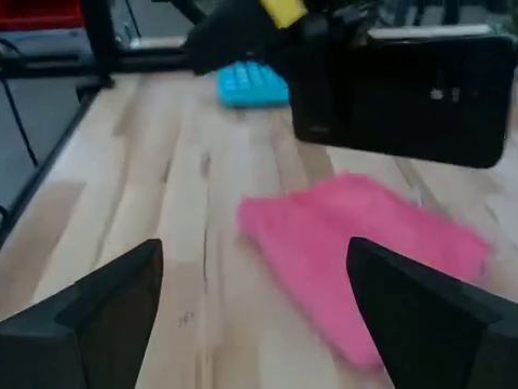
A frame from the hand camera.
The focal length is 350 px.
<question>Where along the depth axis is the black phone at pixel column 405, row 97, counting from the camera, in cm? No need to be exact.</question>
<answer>22 centimetres</answer>
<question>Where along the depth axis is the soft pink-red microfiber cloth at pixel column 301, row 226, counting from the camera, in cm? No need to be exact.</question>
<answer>31 centimetres</answer>
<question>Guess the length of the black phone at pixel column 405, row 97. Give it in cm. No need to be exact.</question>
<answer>13 centimetres</answer>
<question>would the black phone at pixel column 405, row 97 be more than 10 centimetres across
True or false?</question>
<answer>false</answer>
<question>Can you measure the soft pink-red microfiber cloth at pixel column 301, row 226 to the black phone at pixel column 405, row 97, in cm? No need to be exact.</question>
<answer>13 centimetres</answer>
